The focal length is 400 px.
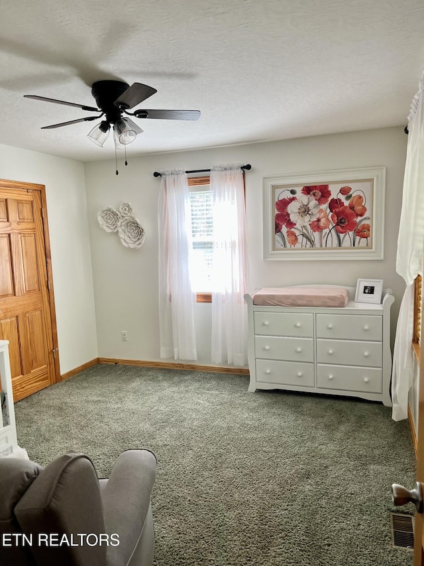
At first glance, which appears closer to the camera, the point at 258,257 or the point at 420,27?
the point at 420,27

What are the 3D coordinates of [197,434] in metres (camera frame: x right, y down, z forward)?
(-0.12, 1.18, 3.12)

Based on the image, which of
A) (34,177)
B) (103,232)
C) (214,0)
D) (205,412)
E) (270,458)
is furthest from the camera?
(103,232)

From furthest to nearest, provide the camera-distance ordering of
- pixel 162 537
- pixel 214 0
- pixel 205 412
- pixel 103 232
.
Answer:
pixel 103 232 → pixel 205 412 → pixel 162 537 → pixel 214 0

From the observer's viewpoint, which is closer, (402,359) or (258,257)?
(402,359)

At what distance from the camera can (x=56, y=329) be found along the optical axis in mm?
4445

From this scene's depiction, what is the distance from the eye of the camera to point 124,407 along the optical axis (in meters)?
3.67

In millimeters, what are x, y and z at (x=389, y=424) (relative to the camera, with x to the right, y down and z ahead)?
(1398, 1114, 3150)

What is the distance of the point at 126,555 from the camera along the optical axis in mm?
1229

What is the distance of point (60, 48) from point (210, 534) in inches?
99.3

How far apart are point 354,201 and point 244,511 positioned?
2.88m

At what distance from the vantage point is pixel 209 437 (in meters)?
3.06

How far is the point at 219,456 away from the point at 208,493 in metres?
0.42

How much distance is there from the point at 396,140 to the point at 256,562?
11.5ft

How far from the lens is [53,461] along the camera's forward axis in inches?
39.8

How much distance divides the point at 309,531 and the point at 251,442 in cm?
94

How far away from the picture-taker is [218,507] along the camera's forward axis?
2244mm

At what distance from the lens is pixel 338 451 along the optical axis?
2791 mm

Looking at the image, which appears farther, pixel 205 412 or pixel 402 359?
pixel 205 412

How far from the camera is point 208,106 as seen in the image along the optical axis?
9.46 ft

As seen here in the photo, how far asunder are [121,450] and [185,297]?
192 cm

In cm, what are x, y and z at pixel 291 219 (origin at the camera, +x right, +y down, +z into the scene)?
(81, -65, 408)

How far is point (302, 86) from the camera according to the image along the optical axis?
8.30ft
